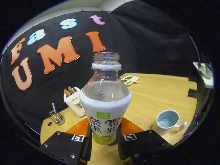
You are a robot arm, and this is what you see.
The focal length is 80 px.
Question: distance from camera to the table at (157, 96)?
Answer: about 0.371 metres

Question: Tell me how much more distant the white toaster at (73, 103) is than the bottle at (105, 101).
Answer: about 0.279 metres

Question: What's the z-distance of the small dish at (130, 80) from the camera?
Answer: about 0.651 metres

Question: The spot at pixel (137, 101) and the spot at pixel (77, 65): which one is nearer to the camera?
Answer: the spot at pixel (137, 101)

Question: Is the spot at pixel (67, 123) located more distant from the camera compared to the spot at pixel (63, 114)? Yes or no?
Answer: no

Question: Looking at this photo, what's the depth of the spot at pixel (146, 96)?
Answer: about 0.407 metres

